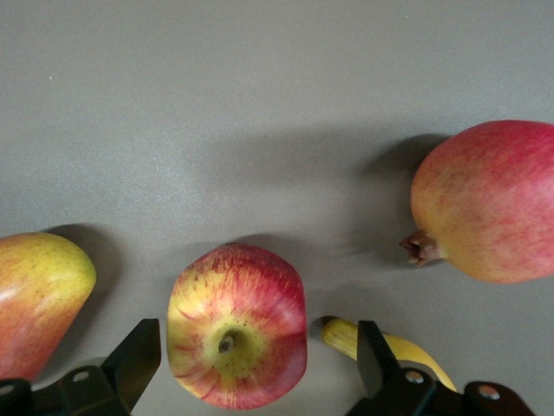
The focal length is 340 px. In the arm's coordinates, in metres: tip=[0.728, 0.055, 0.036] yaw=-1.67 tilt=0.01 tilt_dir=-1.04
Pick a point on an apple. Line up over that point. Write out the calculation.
Apple: at (237, 340)
Where the gripper would land: (258, 338)
Gap right in the picture ~ -0.007 m
Gap up in the picture ~ 0.009 m
Picture right, in the arm's axes = (cos(yaw), sin(yaw)) = (cos(-1.67), sin(-1.67)) = (-0.099, -0.995)
Picture up, in the arm's axes = (-sin(yaw), cos(yaw)) = (0.995, -0.099)
Move = gap right * picture right + gap up * picture up = -0.007 * (-0.099, -0.995) + 0.009 * (0.995, -0.099) = (0.010, 0.006) m
Target = tip + move = (0.728, 0.055) + (0.010, 0.006) = (0.738, 0.061) m
Length of the move = sqrt(0.010**2 + 0.006**2) = 0.012 m
Lined up already (within 0.02 m)? 0.012 < 0.02, so yes
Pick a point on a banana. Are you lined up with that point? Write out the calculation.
Banana: at (339, 333)
Where the gripper would land: (258, 338)
Gap right in the picture ~ 0.045 m
Gap up in the picture ~ -0.011 m
Picture right, in the arm's axes = (cos(yaw), sin(yaw)) = (cos(-1.67), sin(-1.67)) = (-0.099, -0.995)
Picture up, in the arm's axes = (-sin(yaw), cos(yaw)) = (0.995, -0.099)
Move = gap right * picture right + gap up * picture up = 0.045 * (-0.099, -0.995) + (-0.011) * (0.995, -0.099) = (-0.015, -0.044) m
Target = tip + move = (0.728, 0.055) + (-0.015, -0.044) = (0.713, 0.011) m
Length of the move = sqrt((-0.015)**2 + (-0.044)**2) = 0.046 m
Lined up (within 0.02 m)? 0.046 >= 0.02, so no
